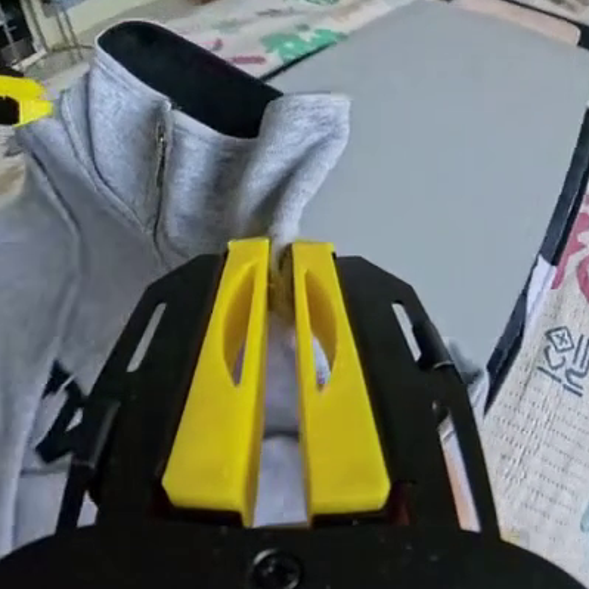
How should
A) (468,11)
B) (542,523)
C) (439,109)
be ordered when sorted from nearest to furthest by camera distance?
(542,523) < (439,109) < (468,11)

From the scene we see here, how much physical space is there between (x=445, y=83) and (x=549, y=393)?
1.918ft

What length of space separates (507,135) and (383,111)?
21.1 centimetres

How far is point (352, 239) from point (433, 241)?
0.099 m

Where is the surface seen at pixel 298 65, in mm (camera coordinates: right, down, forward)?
(12, -435, 725)

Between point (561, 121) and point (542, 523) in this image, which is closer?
point (542, 523)

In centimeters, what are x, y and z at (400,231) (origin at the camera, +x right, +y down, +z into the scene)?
(12.8, -7.4, 48.7)

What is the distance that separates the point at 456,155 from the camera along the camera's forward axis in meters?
0.570

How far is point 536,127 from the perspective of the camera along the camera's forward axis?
624 mm

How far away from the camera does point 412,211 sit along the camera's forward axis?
1.663ft

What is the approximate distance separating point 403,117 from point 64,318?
22.46 inches

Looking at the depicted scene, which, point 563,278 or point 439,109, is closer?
point 563,278

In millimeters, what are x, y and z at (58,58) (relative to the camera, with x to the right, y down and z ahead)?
(-1364, -1338, 1927)

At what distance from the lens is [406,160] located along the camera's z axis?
56.2 centimetres

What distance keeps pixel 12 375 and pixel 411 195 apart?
522 mm

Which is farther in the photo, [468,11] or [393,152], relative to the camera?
[468,11]

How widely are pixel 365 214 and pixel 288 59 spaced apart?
0.468 metres

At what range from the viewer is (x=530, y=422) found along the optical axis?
0.371 metres

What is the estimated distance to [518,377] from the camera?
39.8 centimetres

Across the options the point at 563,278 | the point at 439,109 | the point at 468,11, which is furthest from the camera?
the point at 468,11

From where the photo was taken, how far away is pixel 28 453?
336 millimetres

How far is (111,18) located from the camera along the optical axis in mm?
2214

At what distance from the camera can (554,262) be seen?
470mm
